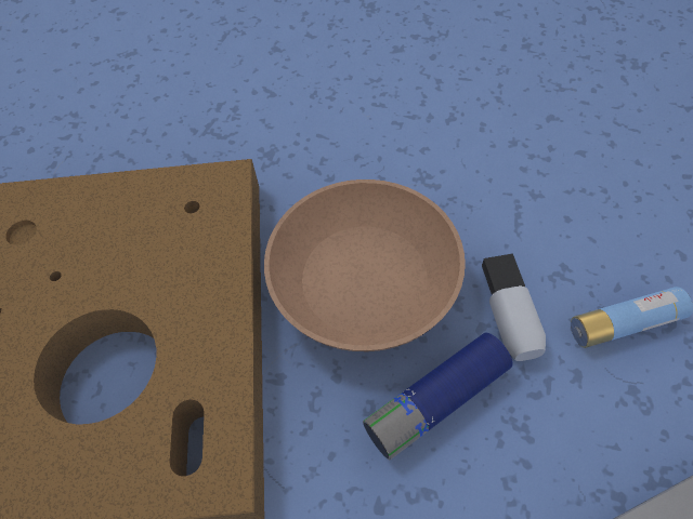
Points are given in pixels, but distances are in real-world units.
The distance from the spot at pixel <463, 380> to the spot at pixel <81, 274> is 17.3 centimetres.
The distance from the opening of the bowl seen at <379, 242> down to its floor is 1.8 centimetres.
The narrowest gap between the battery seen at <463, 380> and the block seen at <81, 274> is 4.2 centimetres.
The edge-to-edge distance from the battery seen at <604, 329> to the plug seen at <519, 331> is 1.4 centimetres.
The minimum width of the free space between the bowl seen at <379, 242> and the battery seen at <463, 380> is 1.5 centimetres.
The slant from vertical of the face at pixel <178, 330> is 90 deg.
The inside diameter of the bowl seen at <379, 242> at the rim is 8.4 centimetres.
